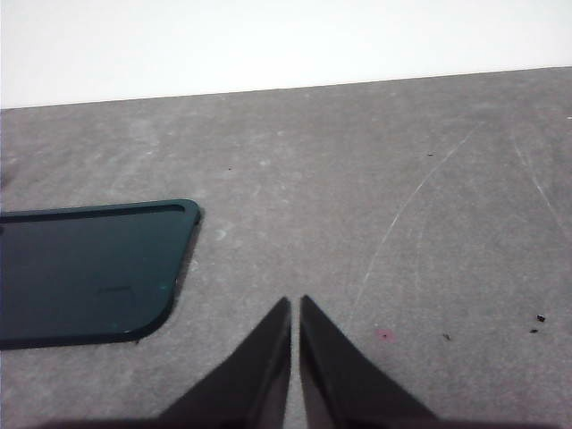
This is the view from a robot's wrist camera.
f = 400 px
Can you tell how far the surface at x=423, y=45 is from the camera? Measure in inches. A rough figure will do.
25 inches from the camera.
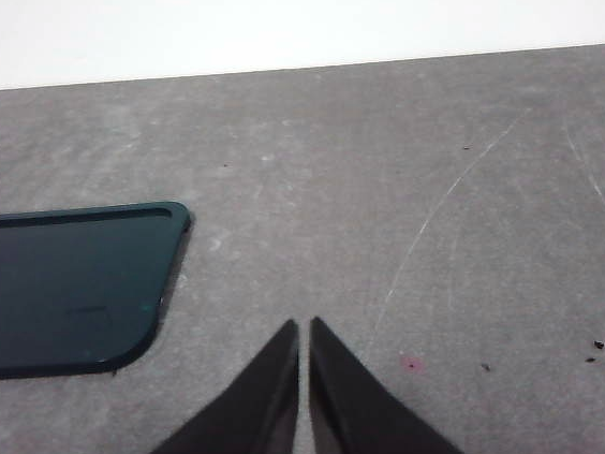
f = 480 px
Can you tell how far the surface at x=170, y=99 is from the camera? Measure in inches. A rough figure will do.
24 inches from the camera.
